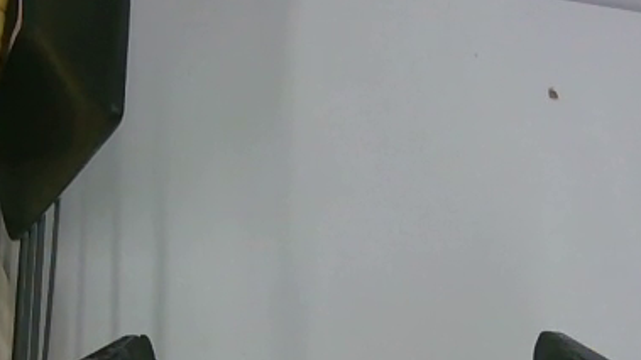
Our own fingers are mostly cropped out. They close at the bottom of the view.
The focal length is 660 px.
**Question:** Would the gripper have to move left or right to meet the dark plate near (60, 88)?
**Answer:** Left

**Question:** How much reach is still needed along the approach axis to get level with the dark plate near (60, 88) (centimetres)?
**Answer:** ~10.0 cm

